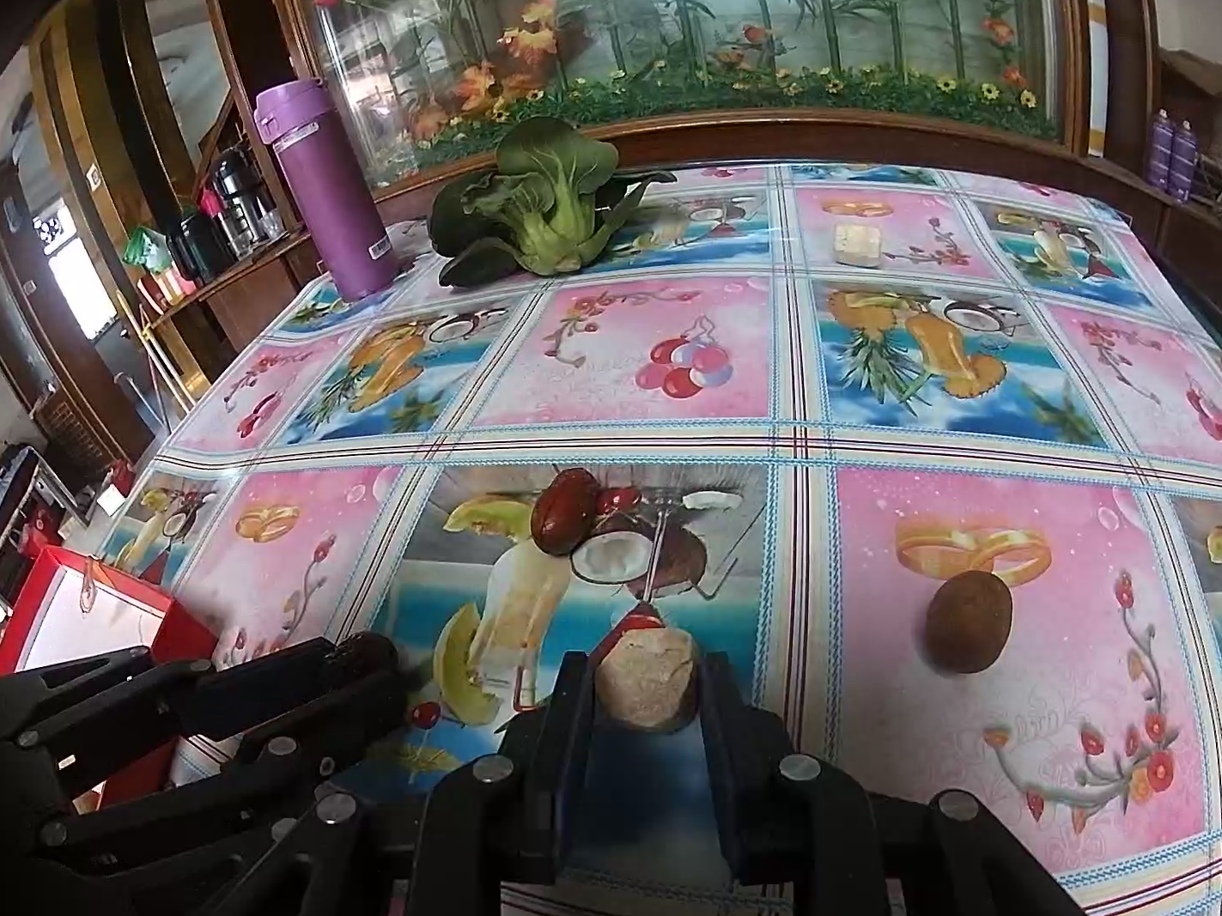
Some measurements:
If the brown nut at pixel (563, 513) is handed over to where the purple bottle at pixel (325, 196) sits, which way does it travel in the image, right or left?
left
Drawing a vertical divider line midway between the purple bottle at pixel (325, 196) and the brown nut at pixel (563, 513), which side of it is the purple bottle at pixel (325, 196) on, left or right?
left
